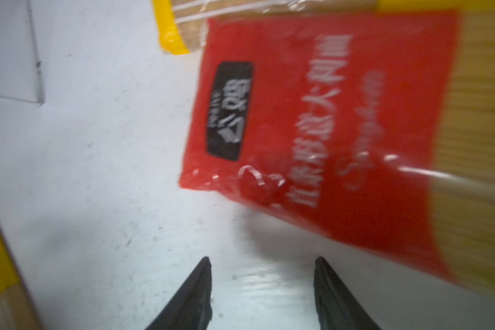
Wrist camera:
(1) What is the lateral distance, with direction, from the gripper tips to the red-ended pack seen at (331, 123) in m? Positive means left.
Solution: -0.025
